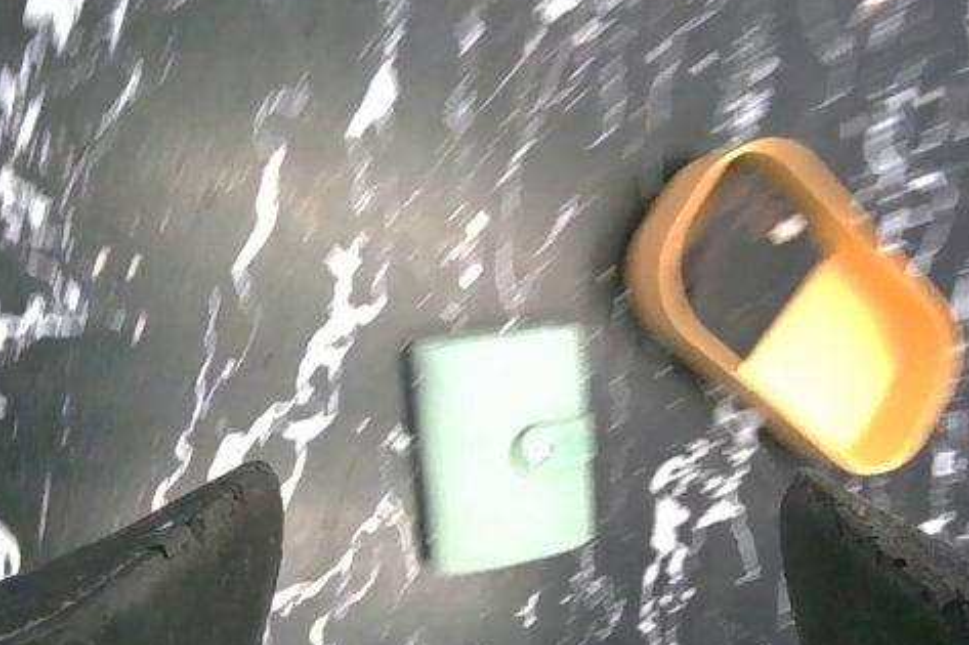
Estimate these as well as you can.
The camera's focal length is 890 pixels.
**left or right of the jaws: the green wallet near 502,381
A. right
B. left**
B

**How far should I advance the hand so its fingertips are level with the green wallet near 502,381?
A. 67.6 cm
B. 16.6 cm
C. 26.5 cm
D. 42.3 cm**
B

